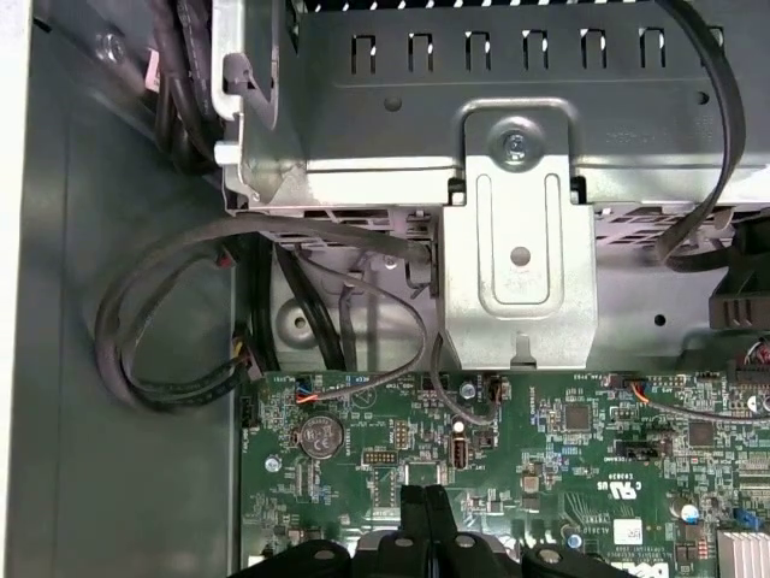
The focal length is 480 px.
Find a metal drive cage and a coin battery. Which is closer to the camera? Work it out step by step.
Metal drive cage: pixel (516, 241), depth ≈ 15.2 cm
Coin battery: pixel (320, 435), depth ≈ 22.5 cm
Comparison: 15.2 < 22.5
Answer: metal drive cage
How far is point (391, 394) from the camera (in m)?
0.231
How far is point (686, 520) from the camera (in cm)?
21.8
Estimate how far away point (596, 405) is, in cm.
22.7
